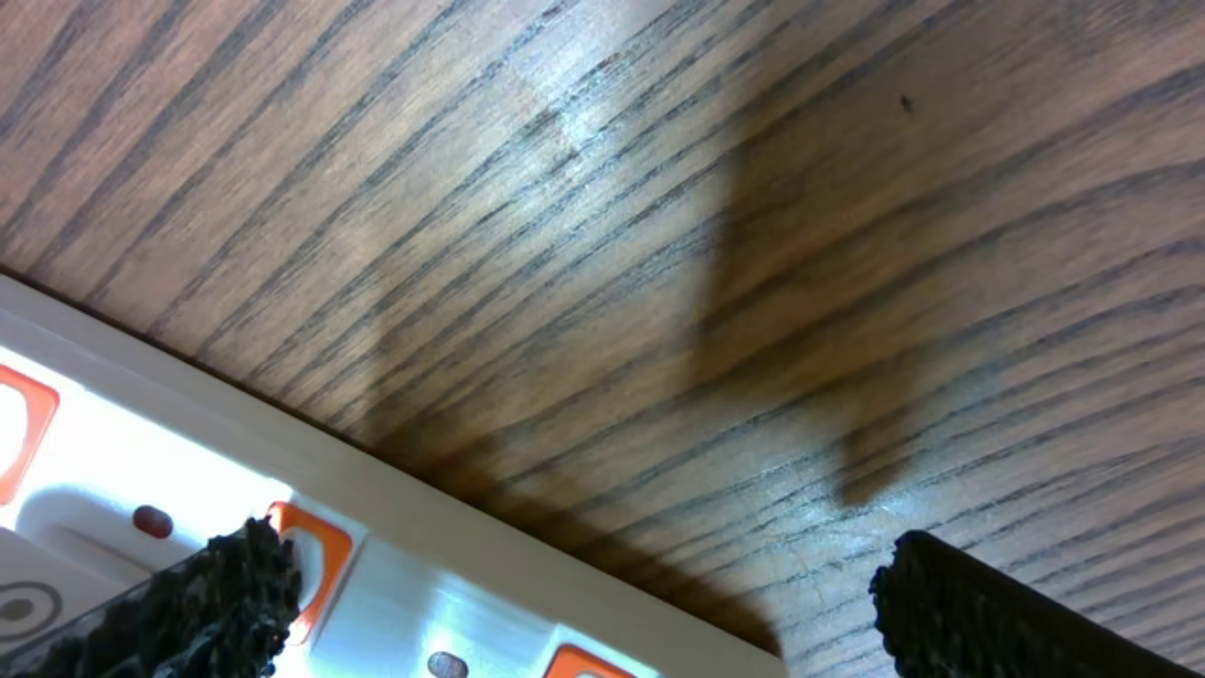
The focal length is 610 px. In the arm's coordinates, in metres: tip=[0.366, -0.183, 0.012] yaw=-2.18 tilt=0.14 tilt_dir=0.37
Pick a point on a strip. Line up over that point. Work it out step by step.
Strip: pixel (473, 594)
Spot straight below the gripper: (608, 488)
Error right in the picture ≈ -0.021 m
Error up in the picture ≈ -0.010 m
Picture right, in the arm's axes = (cos(yaw), sin(yaw)) = (cos(-2.18), sin(-2.18)) = (-0.572, -0.820)
Picture up, in the arm's axes = (-sin(yaw), cos(yaw)) = (0.820, -0.572)
Move = error right × picture right + error up × picture up = -0.021 × (-0.572, -0.820) + (-0.010) × (0.820, -0.572) = (0.004, 0.023) m
Target = tip + move = (0.366, -0.183) + (0.004, 0.023) = (0.370, -0.160) m
Length of the move = √(0.004² + 0.023²) = 0.023 m
Lined up to begin with (within 0.02 m)? 0.023 ≥ 0.02, so no
